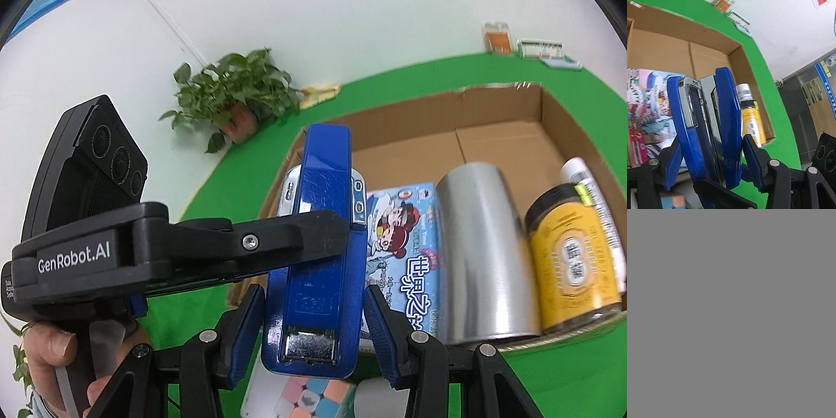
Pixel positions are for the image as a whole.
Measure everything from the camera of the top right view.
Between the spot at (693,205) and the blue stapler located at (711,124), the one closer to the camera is the blue stapler located at (711,124).
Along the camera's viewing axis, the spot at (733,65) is 18.8 inches out.
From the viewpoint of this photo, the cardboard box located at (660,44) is 11.3 inches away.
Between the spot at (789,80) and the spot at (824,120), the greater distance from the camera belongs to the spot at (789,80).
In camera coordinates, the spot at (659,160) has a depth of 3.0 inches.
